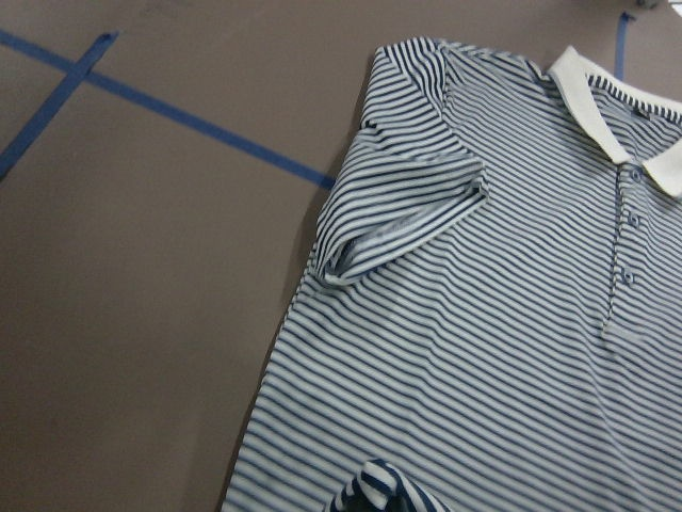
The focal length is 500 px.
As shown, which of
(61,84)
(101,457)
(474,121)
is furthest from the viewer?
(474,121)

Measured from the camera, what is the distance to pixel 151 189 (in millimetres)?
300

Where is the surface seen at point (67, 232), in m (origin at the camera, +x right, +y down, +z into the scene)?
(-0.153, -0.015, 0.276)

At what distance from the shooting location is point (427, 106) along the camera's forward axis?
1.262 feet

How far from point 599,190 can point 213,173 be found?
1.000 feet

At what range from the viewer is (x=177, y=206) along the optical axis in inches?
11.79

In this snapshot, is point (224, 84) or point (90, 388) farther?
point (224, 84)

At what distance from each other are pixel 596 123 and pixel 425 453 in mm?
325

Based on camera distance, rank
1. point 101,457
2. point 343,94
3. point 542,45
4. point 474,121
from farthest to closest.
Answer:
point 542,45 > point 474,121 > point 343,94 > point 101,457

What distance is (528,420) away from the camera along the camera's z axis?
0.300m

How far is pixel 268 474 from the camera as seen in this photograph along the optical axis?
0.253 meters

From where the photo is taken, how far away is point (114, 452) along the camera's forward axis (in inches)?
9.41

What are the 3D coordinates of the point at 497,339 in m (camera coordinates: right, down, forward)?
(0.101, 0.052, 0.321)

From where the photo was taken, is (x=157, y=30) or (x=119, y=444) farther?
(x=157, y=30)

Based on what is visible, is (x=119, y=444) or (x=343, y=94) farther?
(x=343, y=94)

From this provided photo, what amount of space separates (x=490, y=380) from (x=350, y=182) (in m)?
0.154

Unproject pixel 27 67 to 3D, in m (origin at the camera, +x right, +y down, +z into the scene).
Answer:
(-0.198, -0.120, 0.310)

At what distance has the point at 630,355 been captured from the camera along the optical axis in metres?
0.341

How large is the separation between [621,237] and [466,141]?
144 millimetres

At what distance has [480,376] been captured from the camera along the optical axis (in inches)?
12.05

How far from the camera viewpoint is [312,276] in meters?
0.302

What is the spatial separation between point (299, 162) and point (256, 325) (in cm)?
11.8

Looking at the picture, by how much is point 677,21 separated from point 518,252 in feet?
1.339
